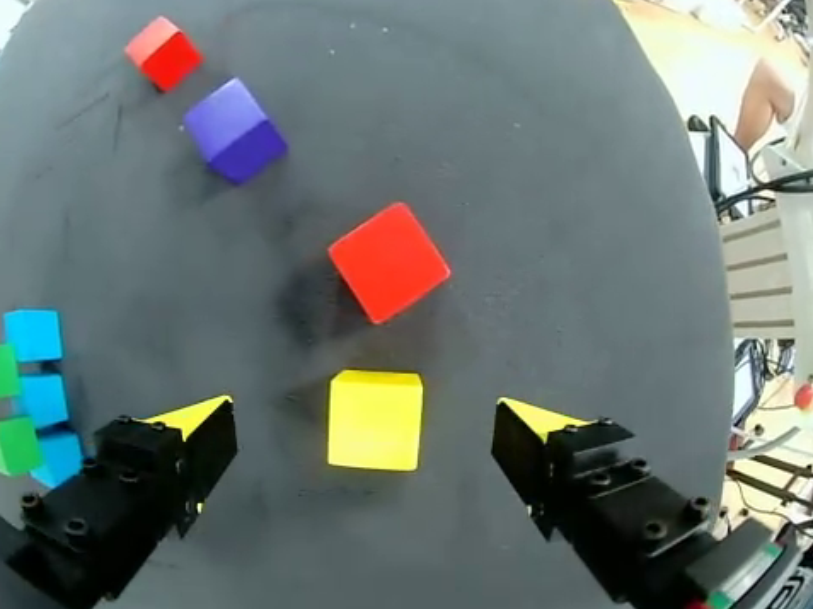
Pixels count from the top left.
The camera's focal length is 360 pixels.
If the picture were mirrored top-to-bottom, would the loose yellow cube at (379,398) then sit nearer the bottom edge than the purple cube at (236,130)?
no
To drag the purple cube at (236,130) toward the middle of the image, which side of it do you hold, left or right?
right
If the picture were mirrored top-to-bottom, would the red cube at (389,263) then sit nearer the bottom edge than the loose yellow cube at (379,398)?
yes
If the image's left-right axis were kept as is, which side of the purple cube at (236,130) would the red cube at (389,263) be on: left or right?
right
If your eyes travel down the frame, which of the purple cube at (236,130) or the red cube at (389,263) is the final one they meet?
the red cube
